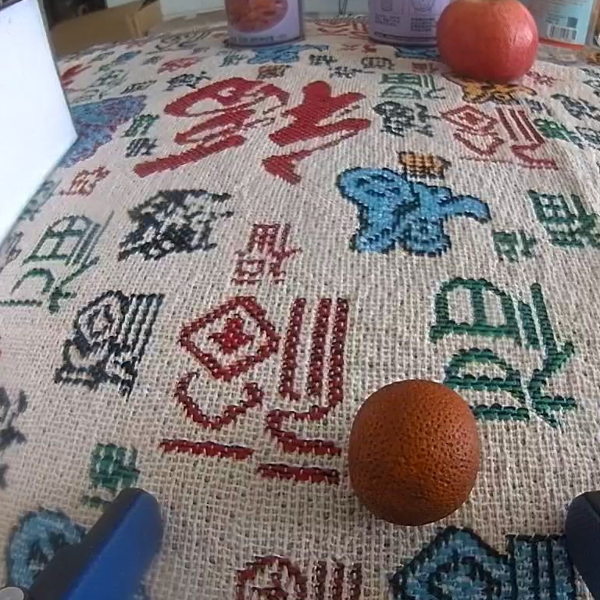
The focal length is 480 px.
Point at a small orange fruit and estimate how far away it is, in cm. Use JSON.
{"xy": [413, 454], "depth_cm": 9.2}
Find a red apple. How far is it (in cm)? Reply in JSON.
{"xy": [487, 37], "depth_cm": 23.7}
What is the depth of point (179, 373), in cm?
13.5
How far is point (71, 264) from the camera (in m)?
0.166
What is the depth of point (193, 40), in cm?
34.2
